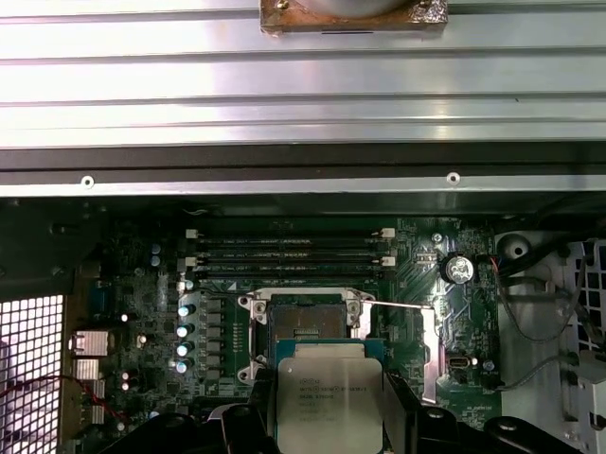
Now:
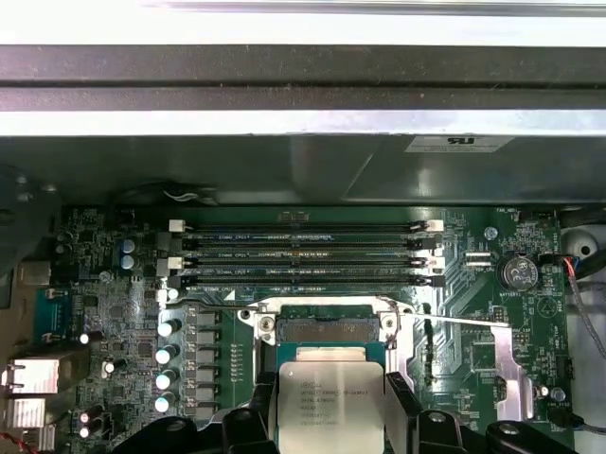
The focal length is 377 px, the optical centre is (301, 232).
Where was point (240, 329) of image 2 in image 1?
[240, 312]
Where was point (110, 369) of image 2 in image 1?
[143, 340]
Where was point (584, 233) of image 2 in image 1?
[518, 237]
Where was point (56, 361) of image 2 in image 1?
[105, 333]
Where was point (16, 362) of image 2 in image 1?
[78, 333]
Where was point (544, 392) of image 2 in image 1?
[474, 362]
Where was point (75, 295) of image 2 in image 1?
[116, 285]
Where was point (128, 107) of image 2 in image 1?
[162, 180]
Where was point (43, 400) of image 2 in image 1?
[97, 360]
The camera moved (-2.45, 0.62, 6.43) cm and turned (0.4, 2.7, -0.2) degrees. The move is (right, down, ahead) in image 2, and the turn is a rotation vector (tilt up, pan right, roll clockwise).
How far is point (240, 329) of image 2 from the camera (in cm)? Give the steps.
In image 1: (240, 312)
Lens distortion: small
Without the rotation = (240, 312) rotated by (-0.4, -2.7, 0.2) degrees = (221, 315)
Shift in x = 221 - 240 = -19 px
Pixels from centre = 221 - 301 = -80 px
Depth = (focal length × move right - pixels from centre × move ahead) / shift = (377 × (-2.45) - (-80) × 6.43) / (-19) = (-923.65 - (-514.4)) / (-19) = -409.25 / (-19) = 21.5 cm
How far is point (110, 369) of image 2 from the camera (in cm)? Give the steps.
In image 1: (143, 340)
Lens distortion: small
Without the rotation = (143, 340) rotated by (-0.4, -2.7, 0.2) degrees = (121, 345)
Shift in y = 345 - 369 = -24 px
Pixels from centre = 345 - 232 = 113 px
Depth = (focal length × move down - pixels from centre × move ahead) / shift = (377 × 0.62 - 113 × 6.43) / (-24) = (233.74 - 726.59) / (-24) = -492.85 / (-24) = 20.5 cm
